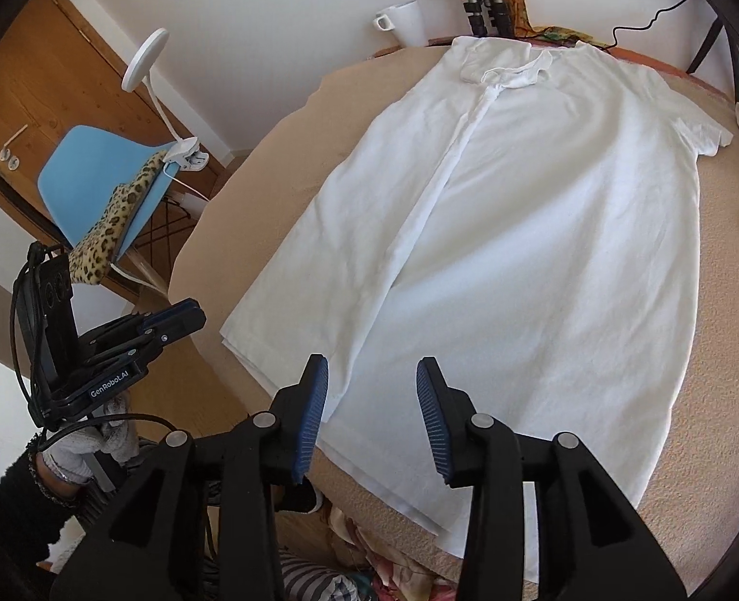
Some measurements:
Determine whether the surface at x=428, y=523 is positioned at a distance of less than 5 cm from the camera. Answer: No
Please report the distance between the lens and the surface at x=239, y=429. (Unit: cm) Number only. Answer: 7.3
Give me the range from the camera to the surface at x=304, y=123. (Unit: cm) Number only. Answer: 38.2
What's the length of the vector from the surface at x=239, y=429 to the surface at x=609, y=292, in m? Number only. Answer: 0.180
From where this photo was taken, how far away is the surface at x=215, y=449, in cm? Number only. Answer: 6.9
